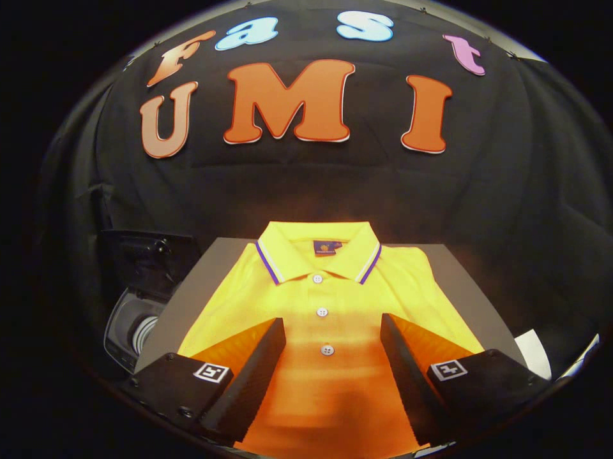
distance from the surface at [374, 86] to the folded yellow polo shirt @ [322, 299] ... 0.66 m
the surface at [467, 365] depth estimate ... 0.05 m
dist the surface at [309, 92] to the surface at [507, 283] ... 1.27 m
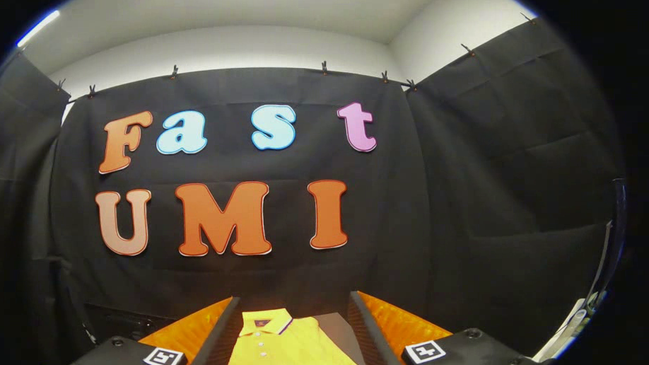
distance from the pale worktop @ [338, 327] to the surface at [470, 89] ... 1.35 m
the surface at [441, 55] depth estimate ... 1.41 m
dist the black cloth wall @ [457, 224] to the surface at [310, 49] ... 1.74 m
